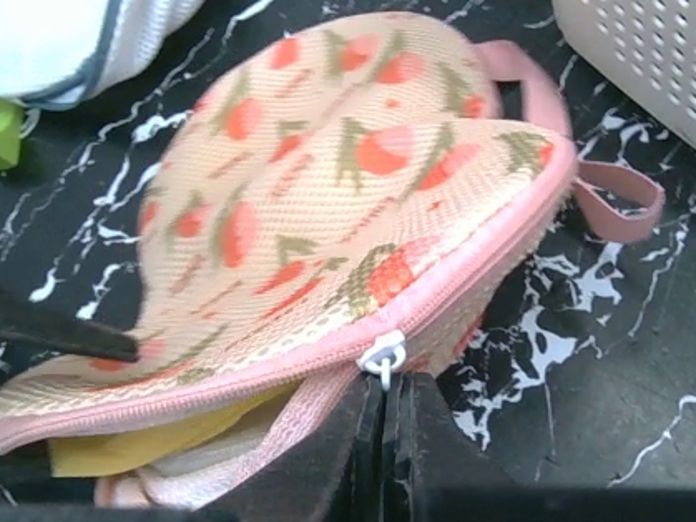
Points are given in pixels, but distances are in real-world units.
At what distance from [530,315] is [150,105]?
0.836 feet

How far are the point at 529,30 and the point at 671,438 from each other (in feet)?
0.692

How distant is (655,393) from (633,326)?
30mm

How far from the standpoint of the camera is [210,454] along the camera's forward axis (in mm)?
176

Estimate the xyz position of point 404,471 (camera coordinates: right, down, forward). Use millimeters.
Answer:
(7, 26, 88)

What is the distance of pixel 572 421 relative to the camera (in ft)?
0.958

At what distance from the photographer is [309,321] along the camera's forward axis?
0.156m

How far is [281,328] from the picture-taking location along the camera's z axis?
0.160 metres

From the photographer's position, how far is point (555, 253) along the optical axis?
31.9cm

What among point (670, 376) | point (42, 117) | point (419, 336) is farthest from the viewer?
point (42, 117)

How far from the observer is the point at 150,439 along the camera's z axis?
173 mm

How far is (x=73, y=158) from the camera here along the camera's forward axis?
0.442 m

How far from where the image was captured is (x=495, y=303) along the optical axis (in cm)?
32.1

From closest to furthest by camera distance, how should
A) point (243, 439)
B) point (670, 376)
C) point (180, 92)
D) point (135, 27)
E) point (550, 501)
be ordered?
point (550, 501), point (243, 439), point (670, 376), point (135, 27), point (180, 92)

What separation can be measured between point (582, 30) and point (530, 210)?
0.189 meters

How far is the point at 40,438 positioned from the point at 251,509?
0.106m

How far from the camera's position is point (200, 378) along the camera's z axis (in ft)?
0.513

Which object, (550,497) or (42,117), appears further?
(42,117)

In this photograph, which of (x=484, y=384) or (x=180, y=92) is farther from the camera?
(x=180, y=92)

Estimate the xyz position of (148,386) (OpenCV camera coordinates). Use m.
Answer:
(-0.043, 0.028, 0.162)

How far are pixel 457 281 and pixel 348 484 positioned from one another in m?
0.073

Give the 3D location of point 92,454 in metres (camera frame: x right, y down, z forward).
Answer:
(-0.059, 0.045, 0.173)

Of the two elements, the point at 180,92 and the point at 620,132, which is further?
the point at 180,92
